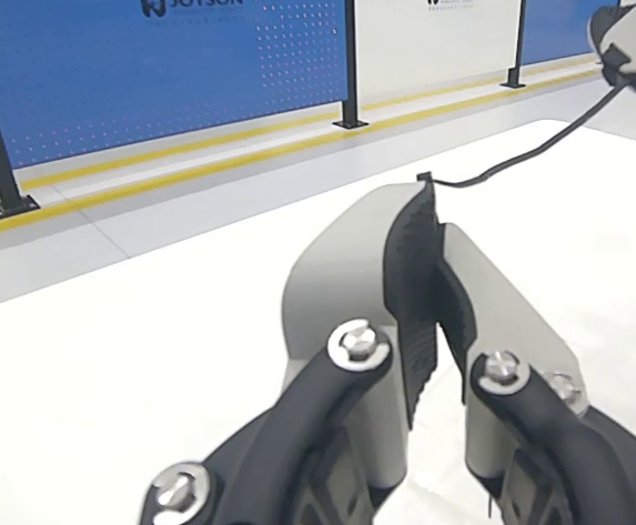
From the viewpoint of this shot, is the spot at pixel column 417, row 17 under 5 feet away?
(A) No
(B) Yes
(A)
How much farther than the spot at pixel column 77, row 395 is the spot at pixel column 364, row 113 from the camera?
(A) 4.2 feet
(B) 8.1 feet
(B)
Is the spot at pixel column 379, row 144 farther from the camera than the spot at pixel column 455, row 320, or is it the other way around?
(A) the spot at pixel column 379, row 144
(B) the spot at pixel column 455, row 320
(A)
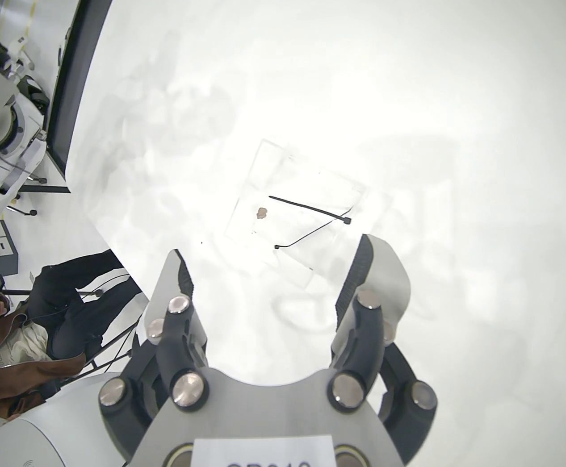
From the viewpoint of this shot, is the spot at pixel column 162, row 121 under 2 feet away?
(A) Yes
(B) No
(A)
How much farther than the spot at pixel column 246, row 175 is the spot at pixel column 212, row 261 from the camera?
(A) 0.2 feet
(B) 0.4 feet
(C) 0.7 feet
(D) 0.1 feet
(D)
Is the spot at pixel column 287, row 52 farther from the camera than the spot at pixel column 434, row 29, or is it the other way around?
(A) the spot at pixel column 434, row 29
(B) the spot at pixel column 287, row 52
(B)
